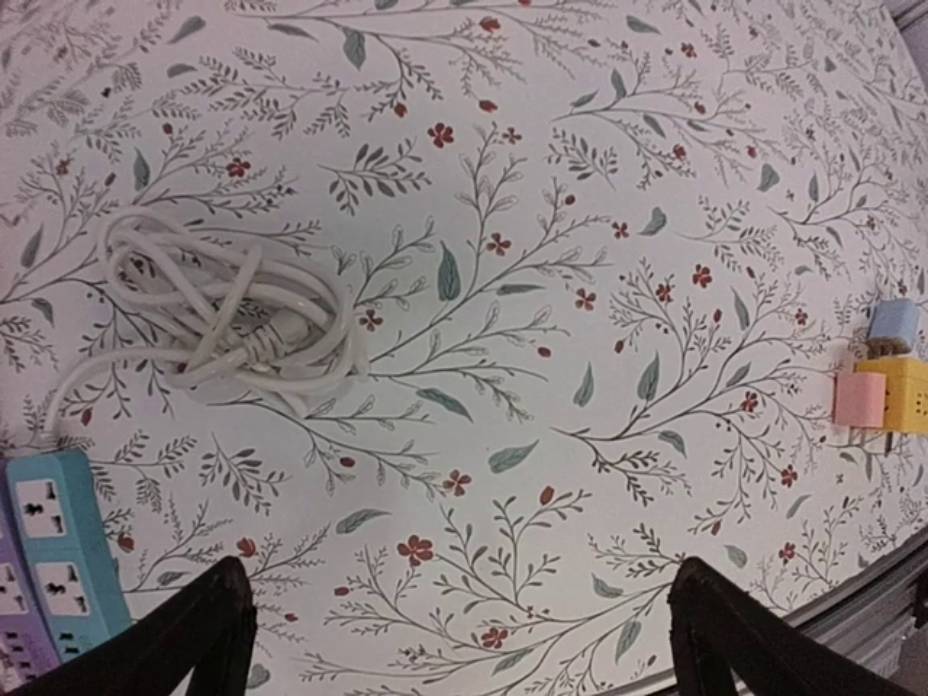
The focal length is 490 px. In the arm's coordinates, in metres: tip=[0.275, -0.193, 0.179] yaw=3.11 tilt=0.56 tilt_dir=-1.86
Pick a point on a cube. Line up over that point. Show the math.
Cube: pixel (859, 390)
Where the gripper would land: (409, 469)
Error right in the picture ≈ 0.334 m
Error up in the picture ≈ 0.038 m
Picture right, in the arm's axes = (cos(yaw), sin(yaw)) = (cos(3.11), sin(3.11)) = (-1.000, 0.032)
Picture up, in the arm's axes = (-sin(yaw), cos(yaw)) = (-0.032, -1.000)
Move = error right * picture right + error up * picture up = 0.334 * (-1.000, 0.032) + 0.038 * (-0.032, -1.000) = (-0.335, -0.027) m
Target = tip + move = (0.275, -0.193) + (-0.335, -0.027) = (-0.060, -0.220) m
Length of the move = sqrt((-0.335)^2 + (-0.027)^2) = 0.336 m
Already lined up (within 0.02 m)? 0.336 >= 0.02, so no
